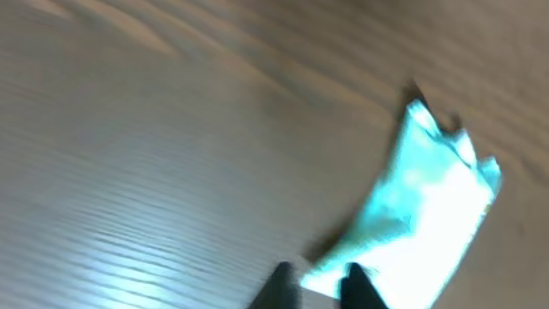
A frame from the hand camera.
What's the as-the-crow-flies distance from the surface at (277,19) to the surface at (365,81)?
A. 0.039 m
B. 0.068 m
B
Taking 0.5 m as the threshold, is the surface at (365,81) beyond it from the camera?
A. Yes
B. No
B
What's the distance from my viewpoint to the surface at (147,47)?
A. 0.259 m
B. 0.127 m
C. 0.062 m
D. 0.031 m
A
